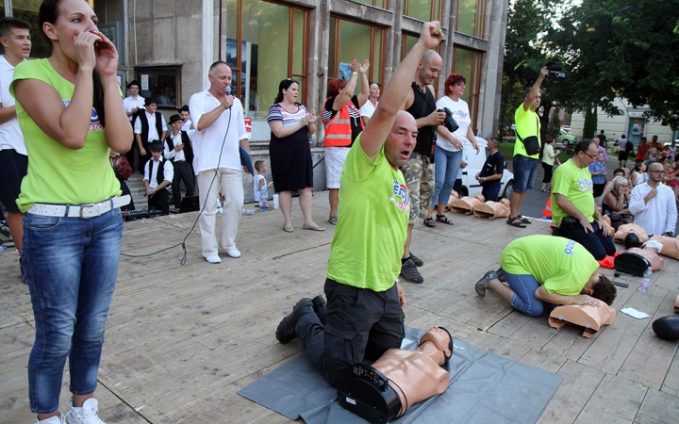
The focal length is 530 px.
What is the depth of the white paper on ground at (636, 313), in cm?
472.3
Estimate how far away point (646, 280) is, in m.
5.72
